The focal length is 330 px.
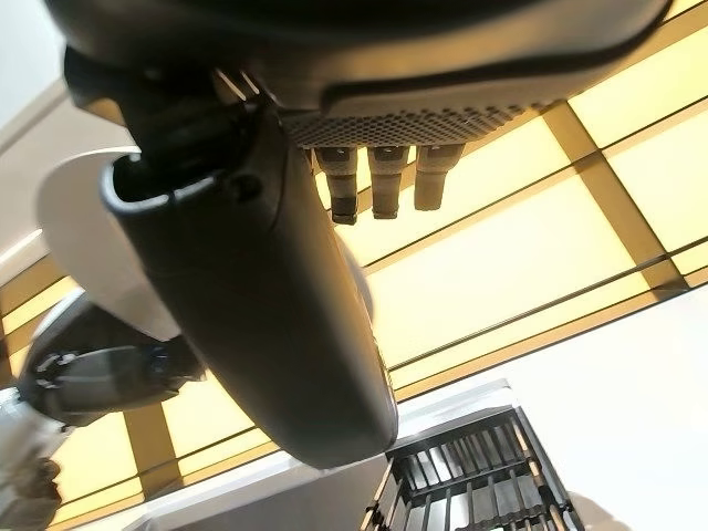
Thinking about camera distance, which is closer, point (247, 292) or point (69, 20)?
point (69, 20)

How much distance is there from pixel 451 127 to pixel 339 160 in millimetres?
52

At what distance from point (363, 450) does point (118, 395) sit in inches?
8.50

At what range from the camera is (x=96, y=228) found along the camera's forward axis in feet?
0.676

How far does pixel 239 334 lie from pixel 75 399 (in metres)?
0.263

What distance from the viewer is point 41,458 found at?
0.898 ft

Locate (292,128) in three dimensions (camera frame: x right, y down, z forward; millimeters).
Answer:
(-12, -30, 67)

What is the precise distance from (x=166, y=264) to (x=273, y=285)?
0.019 meters

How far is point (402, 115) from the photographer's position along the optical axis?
6.4 centimetres

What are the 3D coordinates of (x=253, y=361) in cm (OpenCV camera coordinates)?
(-2.3, 2.0, 7.8)

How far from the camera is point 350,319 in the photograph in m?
0.083

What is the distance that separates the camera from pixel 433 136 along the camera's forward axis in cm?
7.8

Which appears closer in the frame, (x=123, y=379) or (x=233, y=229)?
(x=233, y=229)

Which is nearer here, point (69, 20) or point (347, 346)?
point (69, 20)

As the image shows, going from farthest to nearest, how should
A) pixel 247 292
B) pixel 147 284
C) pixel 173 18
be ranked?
pixel 147 284
pixel 247 292
pixel 173 18

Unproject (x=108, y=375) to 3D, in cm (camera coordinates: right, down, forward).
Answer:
(-17.6, 7.1, 24.1)

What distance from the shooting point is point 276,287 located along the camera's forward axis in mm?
66

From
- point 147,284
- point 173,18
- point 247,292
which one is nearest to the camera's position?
point 173,18

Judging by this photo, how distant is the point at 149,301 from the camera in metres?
0.225

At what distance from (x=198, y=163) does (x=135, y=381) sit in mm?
245

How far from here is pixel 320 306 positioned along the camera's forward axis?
0.073 m

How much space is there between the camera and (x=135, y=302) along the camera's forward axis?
0.225 metres

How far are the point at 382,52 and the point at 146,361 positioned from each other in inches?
10.32
